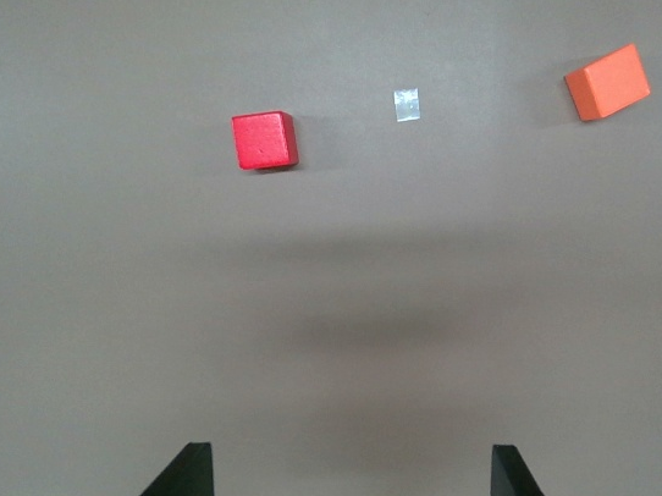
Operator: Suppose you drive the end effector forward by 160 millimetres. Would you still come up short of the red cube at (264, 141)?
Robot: Yes
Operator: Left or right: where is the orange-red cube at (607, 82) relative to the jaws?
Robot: right
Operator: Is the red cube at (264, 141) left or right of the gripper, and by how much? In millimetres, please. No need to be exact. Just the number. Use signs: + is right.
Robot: -103
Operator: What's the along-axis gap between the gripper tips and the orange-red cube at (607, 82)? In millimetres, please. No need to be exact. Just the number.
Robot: 293
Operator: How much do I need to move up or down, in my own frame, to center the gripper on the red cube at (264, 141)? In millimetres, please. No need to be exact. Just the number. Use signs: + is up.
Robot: +165
